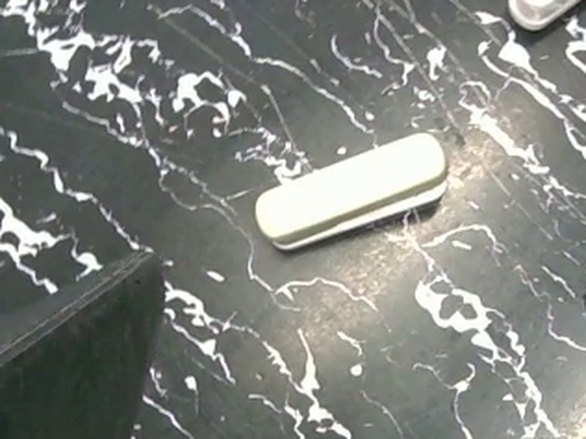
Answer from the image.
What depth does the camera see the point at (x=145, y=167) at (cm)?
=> The depth is 44.3 cm.
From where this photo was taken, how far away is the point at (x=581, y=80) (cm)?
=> The camera is 42.1 cm from the point at (x=581, y=80).
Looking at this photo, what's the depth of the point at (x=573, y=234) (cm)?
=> Estimated at 40.1 cm.
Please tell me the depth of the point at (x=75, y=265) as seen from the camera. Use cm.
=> I'd say 43.5 cm.
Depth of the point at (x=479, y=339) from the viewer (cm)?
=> That's 39.6 cm.
